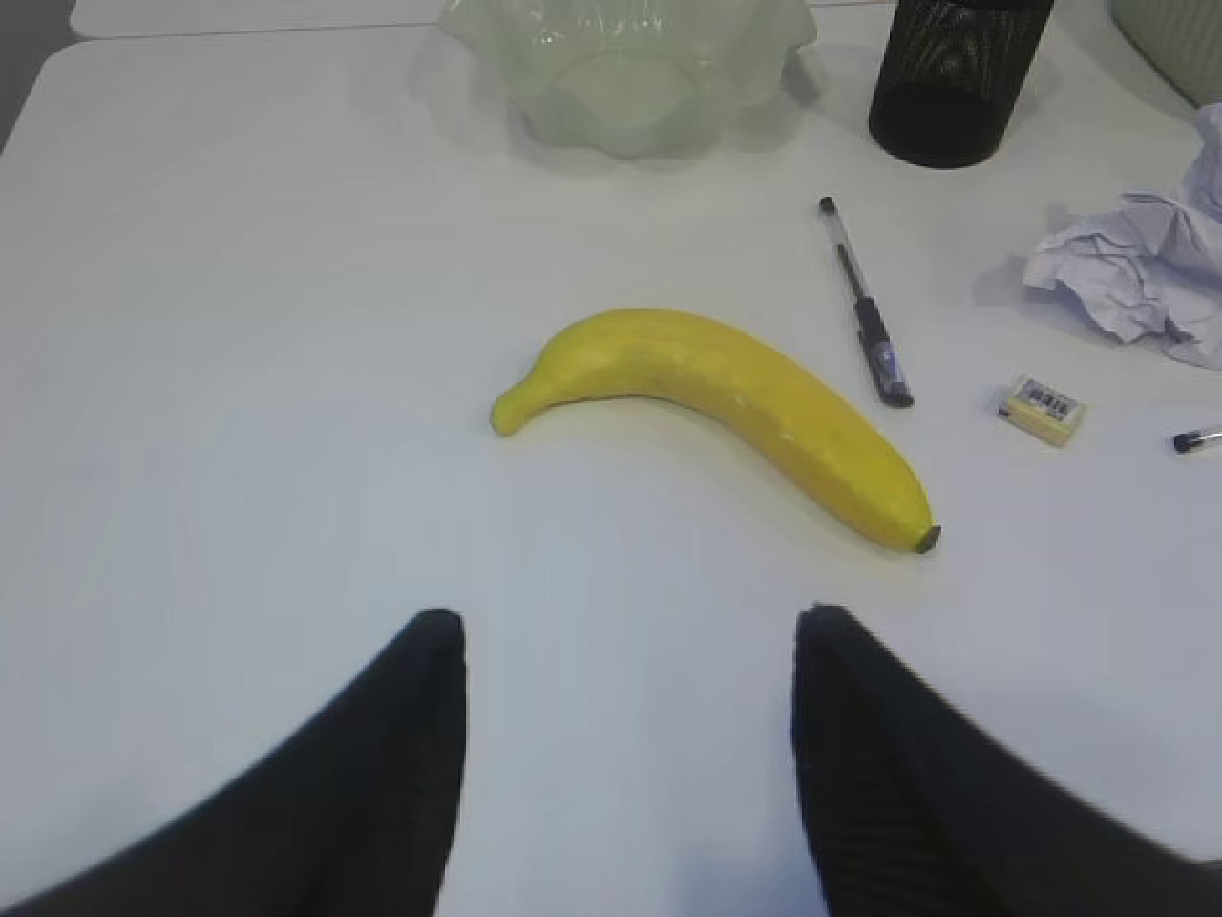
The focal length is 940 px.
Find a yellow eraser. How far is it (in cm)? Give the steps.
Position in the image: (1045, 409)
Edge pixels: (1029, 432), (1053, 389)
Size in pixels = sqrt((1053 - 1029)^2 + (432 - 389)^2) = 49 px
True size: about 2.3 cm
Depth = focal length * true size / size in pixels = 940 * 2.3 / 49 = 44.1 cm
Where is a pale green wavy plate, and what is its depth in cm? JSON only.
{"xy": [621, 79], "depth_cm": 60.4}
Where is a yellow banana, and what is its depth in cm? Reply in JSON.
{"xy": [736, 402], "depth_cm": 40.8}
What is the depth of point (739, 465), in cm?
42.1
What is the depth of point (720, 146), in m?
0.566
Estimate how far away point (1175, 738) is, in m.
0.347
